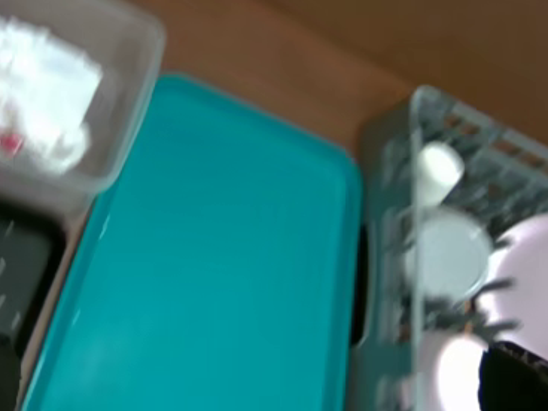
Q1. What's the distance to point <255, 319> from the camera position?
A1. Approx. 20.3 in.

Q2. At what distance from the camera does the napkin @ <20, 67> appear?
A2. Approx. 17.3 in.

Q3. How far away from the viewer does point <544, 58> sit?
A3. Approx. 27.6 in.

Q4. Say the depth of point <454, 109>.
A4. Approx. 25.3 in.

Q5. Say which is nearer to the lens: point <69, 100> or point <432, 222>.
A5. Point <69, 100>.

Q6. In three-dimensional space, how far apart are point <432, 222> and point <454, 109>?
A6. Approx. 7.1 in.

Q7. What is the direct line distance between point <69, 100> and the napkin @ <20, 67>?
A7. Approx. 2.1 in.

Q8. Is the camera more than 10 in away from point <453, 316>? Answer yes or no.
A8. Yes.

